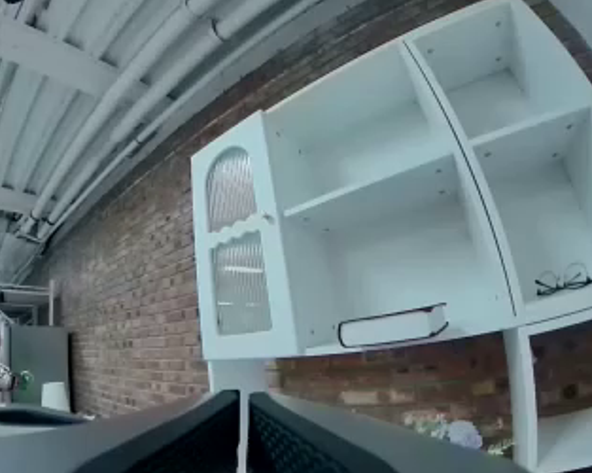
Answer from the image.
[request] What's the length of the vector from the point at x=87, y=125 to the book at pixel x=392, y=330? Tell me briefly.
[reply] 179.7 cm
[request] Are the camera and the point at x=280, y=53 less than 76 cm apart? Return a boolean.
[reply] false
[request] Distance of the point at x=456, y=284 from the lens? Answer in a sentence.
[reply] Its depth is about 66.3 cm.
